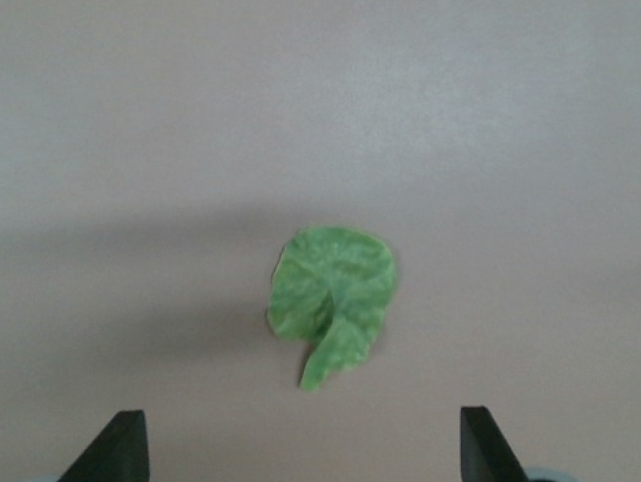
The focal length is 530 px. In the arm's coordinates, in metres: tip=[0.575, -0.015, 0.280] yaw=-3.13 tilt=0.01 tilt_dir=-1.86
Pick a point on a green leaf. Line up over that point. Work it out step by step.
Green leaf: at (334, 277)
Spot straight below the gripper: (322, 259)
Error right in the image: about 0.010 m
Error up in the image: about -0.015 m
Image right, in the arm's axes = (cos(yaw), sin(yaw)) = (cos(-3.13), sin(-3.13)) = (-1.000, -0.012)
Image up, in the arm's axes = (-sin(yaw), cos(yaw)) = (0.012, -1.000)
Move = error right * image right + error up * image up = 0.010 * (-1.000, -0.012) + (-0.015) * (0.012, -1.000) = (-0.010, 0.015) m
Target = tip + move = (0.575, -0.015) + (-0.010, 0.015) = (0.565, 0.000) m
Length of the move = sqrt((-0.010)^2 + 0.015^2) = 0.018 m
Lined up already (within 0.02 m)? 0.018 < 0.02, so yes
